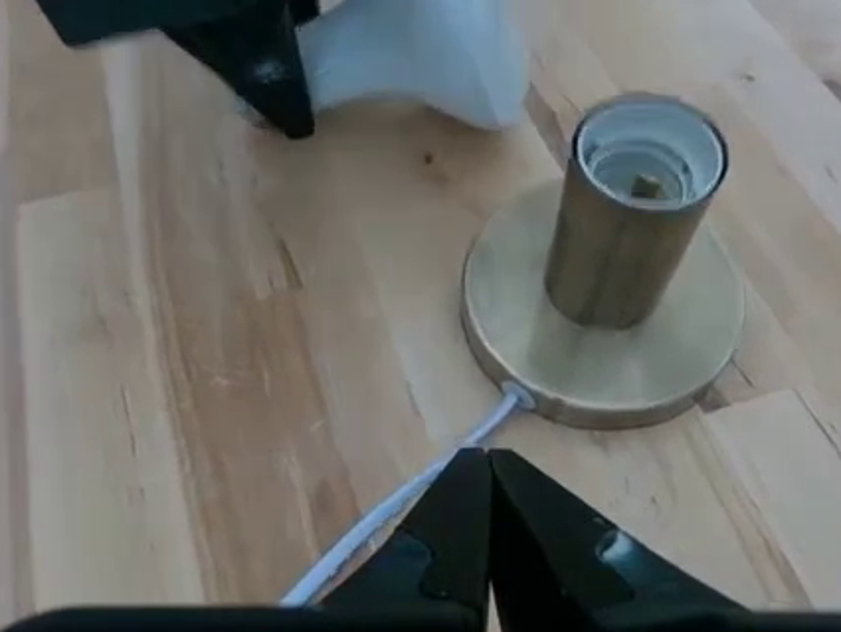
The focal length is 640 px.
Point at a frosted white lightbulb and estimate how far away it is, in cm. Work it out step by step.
Pixel: (432, 50)
Edge pixels: (303, 65), (525, 65)
Size in the image = 525 - 303 = 222 px
Physical size ≈ 8.9 cm
Depth = focal length · physical size / size in the image = 640 · 8.9 / 222 = 25.7 cm
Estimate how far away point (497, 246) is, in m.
0.23
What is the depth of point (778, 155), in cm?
26.2
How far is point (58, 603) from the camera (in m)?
0.19
